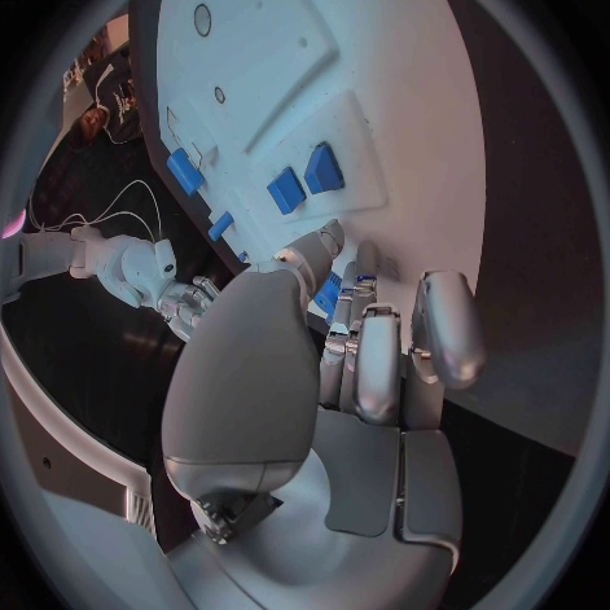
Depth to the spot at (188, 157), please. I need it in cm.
Approximately 19.2 cm
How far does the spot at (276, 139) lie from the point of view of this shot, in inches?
Approximately 4.2 in
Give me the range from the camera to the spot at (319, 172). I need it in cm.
Approximately 8.3 cm
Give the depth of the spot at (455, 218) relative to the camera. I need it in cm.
Approximately 7.0 cm
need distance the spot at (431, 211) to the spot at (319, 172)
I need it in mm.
Approximately 65 mm
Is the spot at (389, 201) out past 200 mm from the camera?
No
